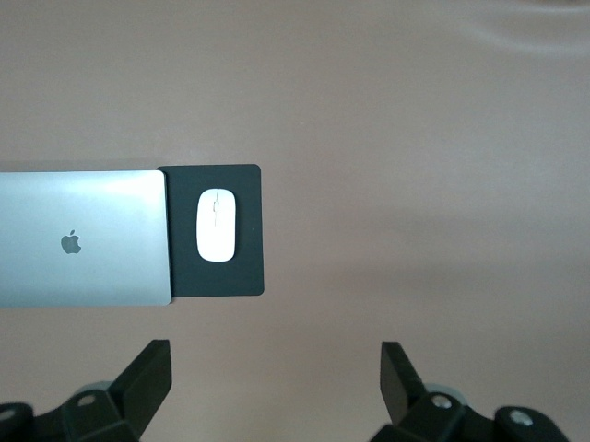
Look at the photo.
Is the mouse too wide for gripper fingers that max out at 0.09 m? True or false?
false

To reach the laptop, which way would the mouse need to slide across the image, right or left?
left

